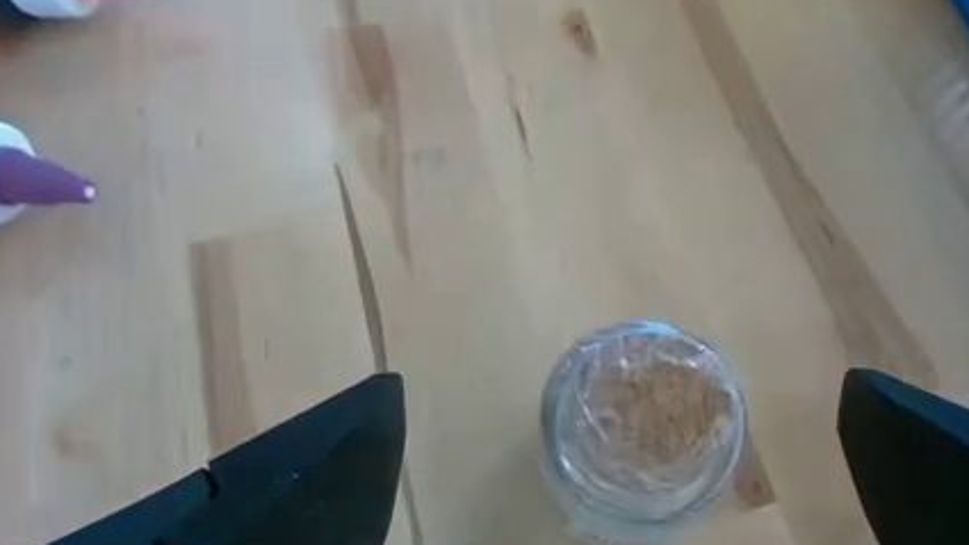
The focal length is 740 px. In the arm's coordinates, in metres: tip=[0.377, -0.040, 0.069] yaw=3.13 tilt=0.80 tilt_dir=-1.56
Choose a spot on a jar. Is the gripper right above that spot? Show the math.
Jar: at (644, 407)
Going straight down, the gripper lands at: (632, 445)
Error right in the image: about 0.002 m
Error up in the image: about 0.007 m
Image right, in the arm's axes = (cos(yaw), sin(yaw)) = (cos(3.13), sin(3.13)) = (-1.000, 0.012)
Image up, in the arm's axes = (-sin(yaw), cos(yaw)) = (-0.012, -1.000)
Move = error right * image right + error up * image up = 0.002 * (-1.000, 0.012) + 0.007 * (-0.012, -1.000) = (-0.002, -0.007) m
New position = tip + move = (0.377, -0.040) + (-0.002, -0.007) = (0.375, -0.047) m
Distance to move = sqrt((-0.002)^2 + (-0.007)^2) = 0.007 m
Lined up (within 0.02 m)? 0.007 < 0.02, so yes
